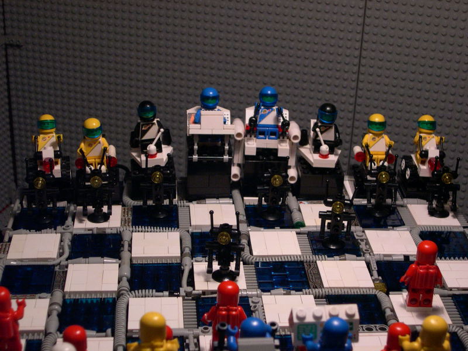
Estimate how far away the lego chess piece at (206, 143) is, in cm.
66.3
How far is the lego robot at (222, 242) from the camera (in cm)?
56.3
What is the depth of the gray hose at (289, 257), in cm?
60.4
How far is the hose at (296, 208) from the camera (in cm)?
65.8
